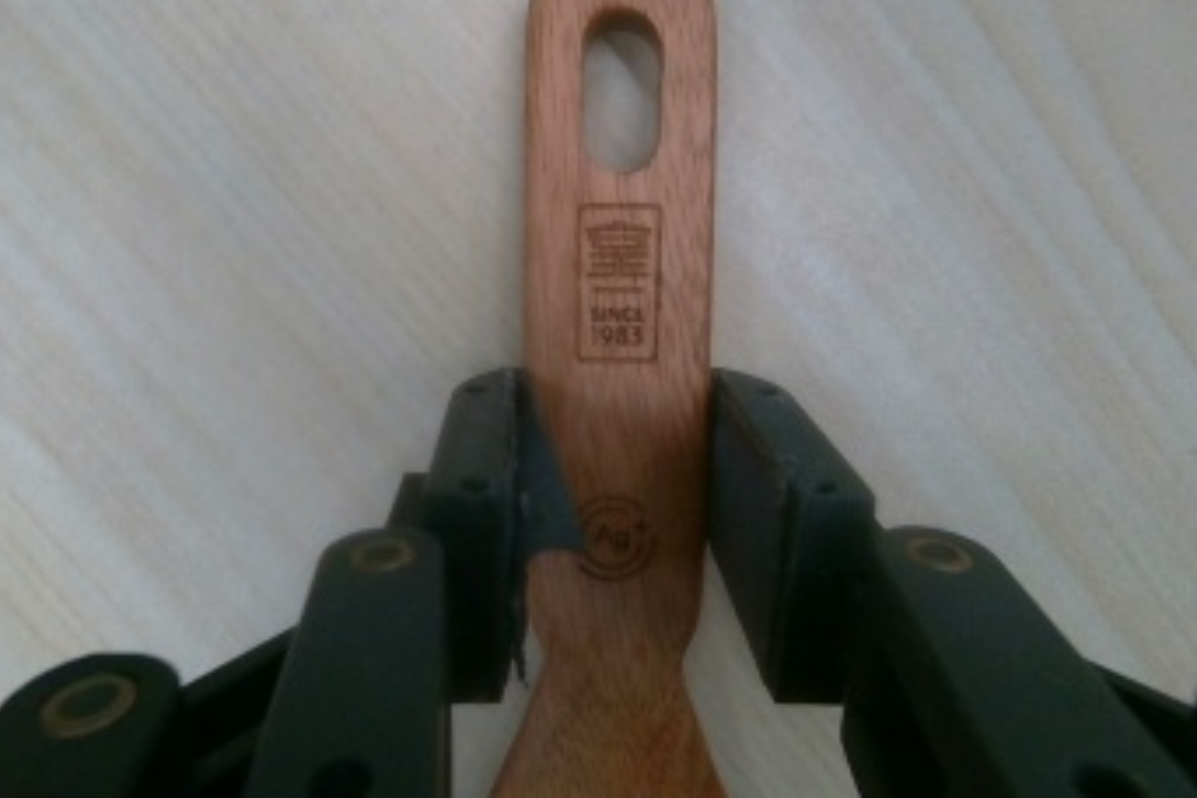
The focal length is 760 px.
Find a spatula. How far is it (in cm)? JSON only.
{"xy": [617, 169], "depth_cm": 9.3}
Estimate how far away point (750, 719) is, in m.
0.122
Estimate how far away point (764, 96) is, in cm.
11.0
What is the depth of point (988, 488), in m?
0.116
